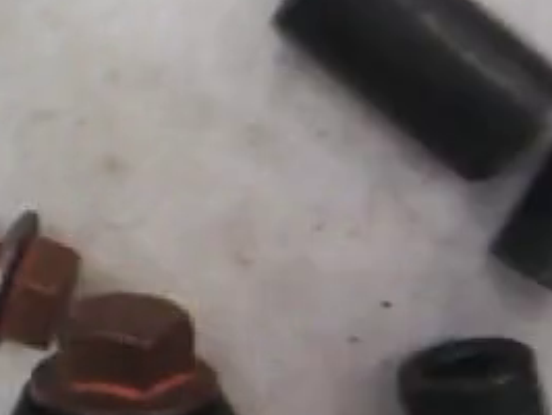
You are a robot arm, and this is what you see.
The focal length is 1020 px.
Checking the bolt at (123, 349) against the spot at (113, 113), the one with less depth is the bolt at (123, 349).
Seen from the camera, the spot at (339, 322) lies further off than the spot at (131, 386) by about 0.040 m.
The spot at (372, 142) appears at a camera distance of 0.136 m.
